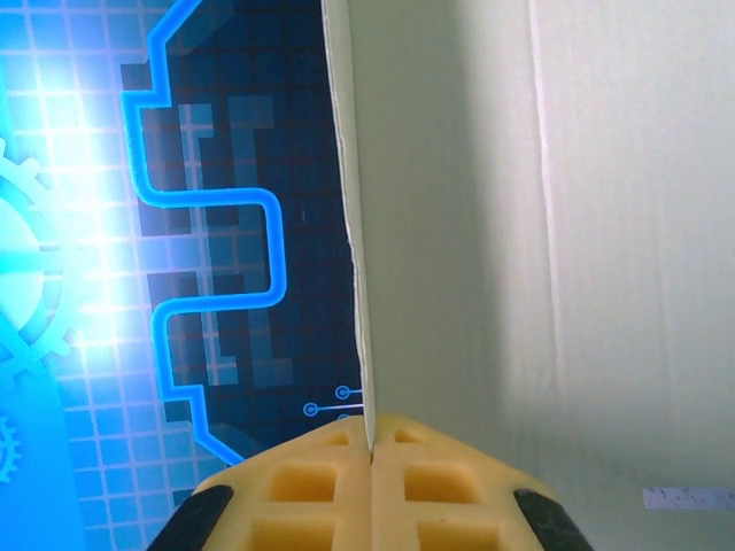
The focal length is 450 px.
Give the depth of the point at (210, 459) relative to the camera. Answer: The distance between the lens and the point at (210, 459) is 53.0cm.
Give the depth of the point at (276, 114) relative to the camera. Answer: The distance between the lens and the point at (276, 114) is 47.1cm.
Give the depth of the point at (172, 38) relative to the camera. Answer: The distance between the lens and the point at (172, 38) is 44.9cm.
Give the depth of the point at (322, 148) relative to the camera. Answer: The distance between the lens and the point at (322, 148) is 48.2cm.
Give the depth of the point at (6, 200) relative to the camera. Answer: The distance between the lens and the point at (6, 200) is 45.9cm.
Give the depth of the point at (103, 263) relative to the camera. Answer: The distance between the lens and the point at (103, 263) is 48.0cm.
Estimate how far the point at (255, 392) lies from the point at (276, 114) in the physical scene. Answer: distance from the point at (276, 114) to the point at (255, 392) is roughly 31.3cm
